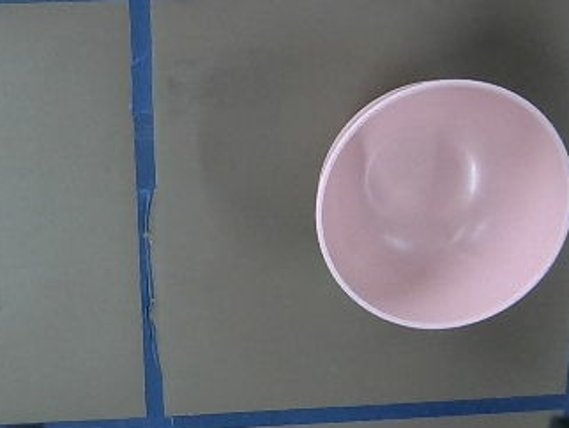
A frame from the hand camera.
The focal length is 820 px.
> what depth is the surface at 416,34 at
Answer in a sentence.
The z-distance from the camera to the surface at 416,34 is 40.6 centimeters.
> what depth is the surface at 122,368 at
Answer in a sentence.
The z-distance from the camera to the surface at 122,368 is 44.8 centimeters.
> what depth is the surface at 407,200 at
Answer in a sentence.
The z-distance from the camera to the surface at 407,200 is 43.0 centimeters.
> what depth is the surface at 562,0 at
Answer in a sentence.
The z-distance from the camera to the surface at 562,0 is 40.9 centimeters.
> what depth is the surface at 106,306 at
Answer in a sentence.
The z-distance from the camera to the surface at 106,306 is 43.4 centimeters.
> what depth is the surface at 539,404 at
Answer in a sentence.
The z-distance from the camera to the surface at 539,404 is 48.7 centimeters.
